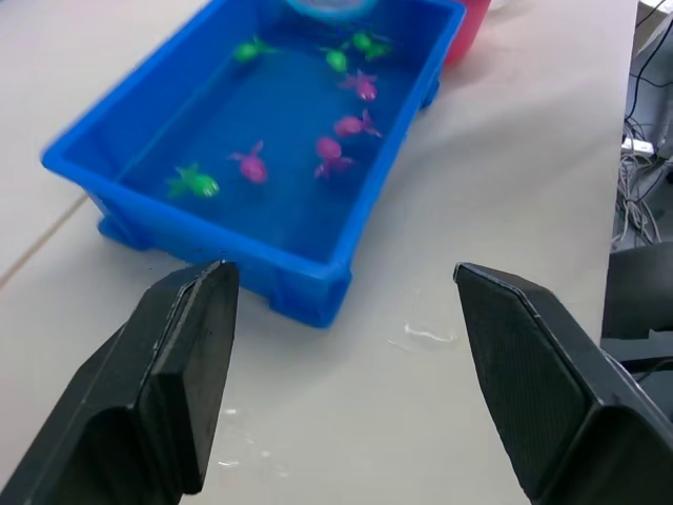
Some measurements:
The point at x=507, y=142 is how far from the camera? Maybe 15.4 inches.
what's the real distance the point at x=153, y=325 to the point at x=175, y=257 Around 9.0 inches.
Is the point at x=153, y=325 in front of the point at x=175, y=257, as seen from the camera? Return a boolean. true
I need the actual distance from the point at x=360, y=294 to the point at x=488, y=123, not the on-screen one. I'd say 9.2 inches.
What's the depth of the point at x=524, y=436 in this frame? Around 2.7 inches.
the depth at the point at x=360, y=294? I'd estimate 11.4 inches.
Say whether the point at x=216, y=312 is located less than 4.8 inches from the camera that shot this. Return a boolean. true
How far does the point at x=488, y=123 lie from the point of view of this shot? Estimated at 15.9 inches.
